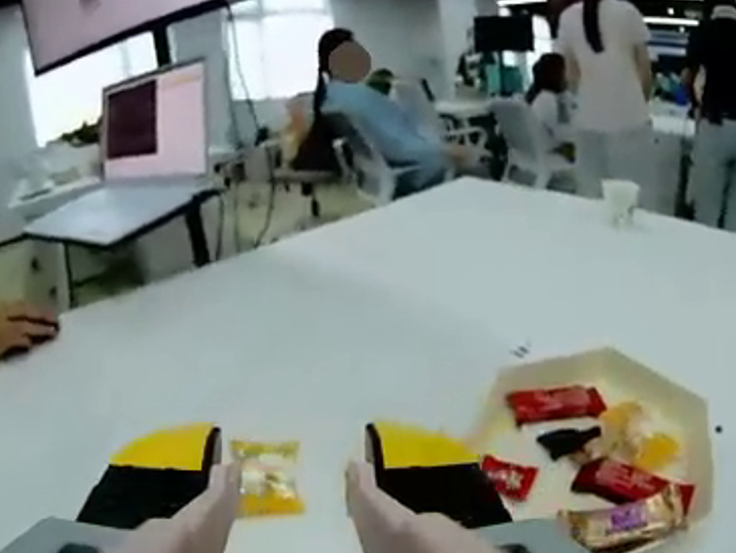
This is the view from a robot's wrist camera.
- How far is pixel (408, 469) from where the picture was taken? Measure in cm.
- 9.1 centimeters.
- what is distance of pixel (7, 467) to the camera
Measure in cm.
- 25.4 centimeters.
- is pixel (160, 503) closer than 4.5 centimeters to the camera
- Nope.
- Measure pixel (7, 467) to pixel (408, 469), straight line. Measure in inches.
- 15.3 inches.
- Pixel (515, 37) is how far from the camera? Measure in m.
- 3.132 meters.
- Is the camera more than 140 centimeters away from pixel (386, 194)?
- Yep.
